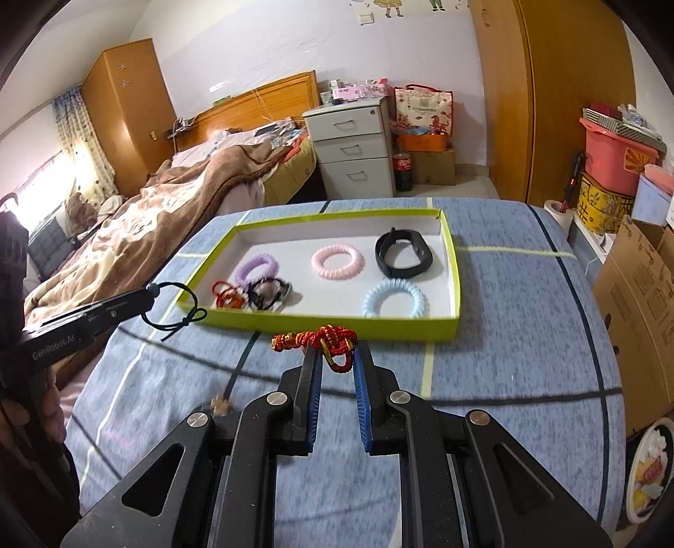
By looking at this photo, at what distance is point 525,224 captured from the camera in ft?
0.844

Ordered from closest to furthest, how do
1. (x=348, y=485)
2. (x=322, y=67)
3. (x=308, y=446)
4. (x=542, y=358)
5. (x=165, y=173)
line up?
(x=308, y=446) < (x=348, y=485) < (x=542, y=358) < (x=322, y=67) < (x=165, y=173)

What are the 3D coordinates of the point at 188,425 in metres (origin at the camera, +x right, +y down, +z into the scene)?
(-0.042, 0.041, 0.057)

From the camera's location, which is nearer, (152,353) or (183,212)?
(152,353)

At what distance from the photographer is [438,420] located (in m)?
0.067

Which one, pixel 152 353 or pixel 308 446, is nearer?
pixel 308 446

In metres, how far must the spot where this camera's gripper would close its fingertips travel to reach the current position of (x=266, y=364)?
0.100

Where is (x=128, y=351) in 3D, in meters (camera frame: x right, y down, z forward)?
(-0.265, 0.088, 0.245)

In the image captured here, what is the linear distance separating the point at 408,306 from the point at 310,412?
6.38 inches

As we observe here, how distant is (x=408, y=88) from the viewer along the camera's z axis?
1.140 m

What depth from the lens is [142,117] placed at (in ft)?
4.558

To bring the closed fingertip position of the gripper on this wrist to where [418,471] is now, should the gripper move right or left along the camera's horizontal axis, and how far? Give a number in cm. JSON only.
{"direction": "right", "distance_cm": 1.8}

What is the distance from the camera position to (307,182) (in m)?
1.444

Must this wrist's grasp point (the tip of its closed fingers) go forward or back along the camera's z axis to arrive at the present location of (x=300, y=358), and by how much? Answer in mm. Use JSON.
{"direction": "forward", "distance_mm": 73}

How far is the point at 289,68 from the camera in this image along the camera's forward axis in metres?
1.294

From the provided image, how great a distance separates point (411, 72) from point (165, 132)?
6.709 ft

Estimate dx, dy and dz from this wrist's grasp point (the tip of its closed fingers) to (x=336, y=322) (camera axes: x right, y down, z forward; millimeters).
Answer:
(0, -8, 61)

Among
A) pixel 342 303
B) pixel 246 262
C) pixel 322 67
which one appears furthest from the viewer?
pixel 322 67

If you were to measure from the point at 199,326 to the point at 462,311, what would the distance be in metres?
0.264

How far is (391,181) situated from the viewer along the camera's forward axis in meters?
1.282

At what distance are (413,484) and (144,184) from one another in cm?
252.5

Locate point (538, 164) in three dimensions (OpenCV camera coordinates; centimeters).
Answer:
(73.2, -43.0, 64.7)

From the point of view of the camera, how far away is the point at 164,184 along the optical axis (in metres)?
1.245

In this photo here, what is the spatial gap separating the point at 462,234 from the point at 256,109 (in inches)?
71.56

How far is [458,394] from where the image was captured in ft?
0.498

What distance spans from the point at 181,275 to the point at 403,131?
139.8 cm

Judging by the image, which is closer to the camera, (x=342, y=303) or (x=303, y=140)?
(x=342, y=303)
